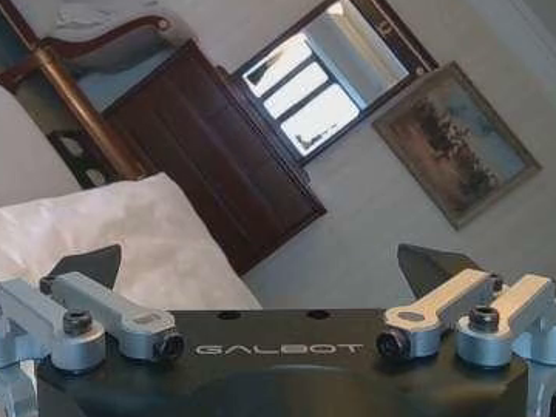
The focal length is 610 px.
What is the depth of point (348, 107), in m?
3.601
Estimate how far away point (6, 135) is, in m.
1.489
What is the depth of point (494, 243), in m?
3.544
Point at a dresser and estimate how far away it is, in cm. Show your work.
Location: (192, 128)
Endpoints: (148, 76), (286, 240)
Size in pixels = √((286 - 148)² + (240 - 76)²) = 214 px
Actual size ≈ 113.6 cm
Distance = focal length × actual size / size in pixels = 610 × 113.6 / 214 = 323.8 cm
